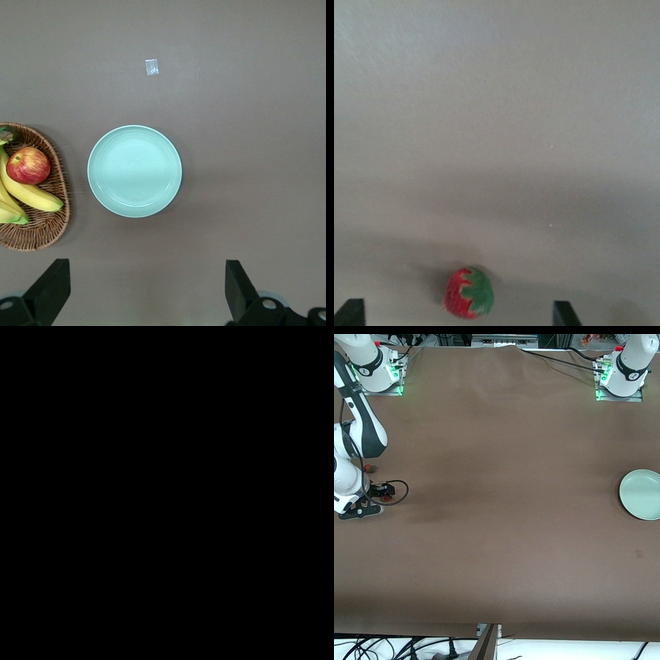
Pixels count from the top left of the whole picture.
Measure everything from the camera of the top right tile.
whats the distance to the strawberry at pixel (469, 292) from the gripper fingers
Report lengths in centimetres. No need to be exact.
3
